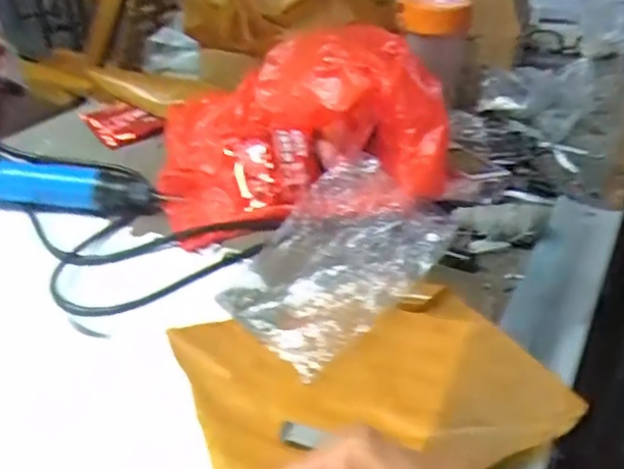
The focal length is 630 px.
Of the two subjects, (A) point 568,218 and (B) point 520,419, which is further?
(A) point 568,218

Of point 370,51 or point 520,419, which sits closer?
point 520,419

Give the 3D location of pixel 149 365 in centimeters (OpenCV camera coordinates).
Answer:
(-10.4, 8.4, 40.7)

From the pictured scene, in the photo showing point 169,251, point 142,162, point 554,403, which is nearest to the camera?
point 554,403

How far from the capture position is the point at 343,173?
45.3 centimetres

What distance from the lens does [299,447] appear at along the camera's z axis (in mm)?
345

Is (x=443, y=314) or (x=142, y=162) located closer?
(x=443, y=314)

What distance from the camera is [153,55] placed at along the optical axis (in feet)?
3.295

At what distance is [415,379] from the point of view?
0.388 metres

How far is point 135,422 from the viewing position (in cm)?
37.0

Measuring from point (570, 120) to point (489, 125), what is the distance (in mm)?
98

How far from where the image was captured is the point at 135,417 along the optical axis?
37.3 cm

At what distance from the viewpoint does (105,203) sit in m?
0.566

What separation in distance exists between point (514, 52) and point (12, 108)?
36.01 inches

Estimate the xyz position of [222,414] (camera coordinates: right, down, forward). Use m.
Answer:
(-0.051, 0.103, 0.364)

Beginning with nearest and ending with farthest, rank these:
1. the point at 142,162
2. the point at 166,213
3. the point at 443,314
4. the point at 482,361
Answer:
the point at 482,361 < the point at 443,314 < the point at 166,213 < the point at 142,162

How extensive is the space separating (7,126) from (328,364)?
3.481 ft

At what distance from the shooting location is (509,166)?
24.49 inches

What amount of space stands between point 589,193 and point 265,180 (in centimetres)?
30.6

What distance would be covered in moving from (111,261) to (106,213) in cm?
7.5

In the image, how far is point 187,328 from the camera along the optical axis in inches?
16.87

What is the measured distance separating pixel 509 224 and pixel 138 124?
1.417 ft

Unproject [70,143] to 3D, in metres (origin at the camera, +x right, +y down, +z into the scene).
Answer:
(-0.274, -0.104, 0.721)
